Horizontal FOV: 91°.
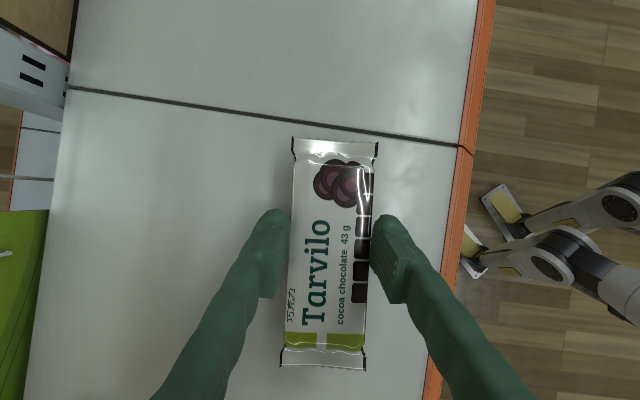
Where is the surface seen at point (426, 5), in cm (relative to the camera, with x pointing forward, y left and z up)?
(22.2, -7.6, 13.8)

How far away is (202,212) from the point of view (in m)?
0.216

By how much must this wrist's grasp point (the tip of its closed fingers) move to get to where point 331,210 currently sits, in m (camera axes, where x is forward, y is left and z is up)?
(-0.002, -0.001, 0.016)

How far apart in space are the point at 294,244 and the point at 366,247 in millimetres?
40

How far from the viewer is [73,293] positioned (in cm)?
21.3

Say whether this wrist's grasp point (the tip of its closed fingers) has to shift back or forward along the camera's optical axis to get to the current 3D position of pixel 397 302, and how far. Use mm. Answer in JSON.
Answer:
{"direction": "back", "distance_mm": 30}

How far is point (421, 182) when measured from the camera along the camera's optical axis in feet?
0.732

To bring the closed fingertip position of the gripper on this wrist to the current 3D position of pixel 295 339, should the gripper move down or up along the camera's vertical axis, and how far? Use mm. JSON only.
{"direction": "down", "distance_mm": 55}

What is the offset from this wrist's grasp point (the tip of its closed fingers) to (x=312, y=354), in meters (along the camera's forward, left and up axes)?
(0.004, 0.010, -0.066)

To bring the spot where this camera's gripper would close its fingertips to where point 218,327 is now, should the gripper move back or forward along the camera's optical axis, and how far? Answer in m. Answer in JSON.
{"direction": "back", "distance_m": 0.080}

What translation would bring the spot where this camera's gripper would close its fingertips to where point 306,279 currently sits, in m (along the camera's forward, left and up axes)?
(-0.002, 0.013, -0.022)

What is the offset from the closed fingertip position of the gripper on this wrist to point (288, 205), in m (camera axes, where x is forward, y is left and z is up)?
(0.044, 0.028, 0.018)

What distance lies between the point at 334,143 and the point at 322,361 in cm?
12.4

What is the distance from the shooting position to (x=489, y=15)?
24.3 cm

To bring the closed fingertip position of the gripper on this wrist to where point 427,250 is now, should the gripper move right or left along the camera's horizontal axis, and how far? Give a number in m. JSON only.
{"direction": "right", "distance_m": 0.071}

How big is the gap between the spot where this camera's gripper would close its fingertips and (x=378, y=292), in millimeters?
73

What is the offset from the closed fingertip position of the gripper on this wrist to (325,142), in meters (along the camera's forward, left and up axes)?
(0.001, 0.003, 0.055)

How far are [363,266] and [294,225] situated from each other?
4.5 cm

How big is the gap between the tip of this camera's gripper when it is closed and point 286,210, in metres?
0.054

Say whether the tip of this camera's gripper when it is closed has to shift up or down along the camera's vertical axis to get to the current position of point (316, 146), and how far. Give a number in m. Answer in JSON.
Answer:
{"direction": "up", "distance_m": 0.052}
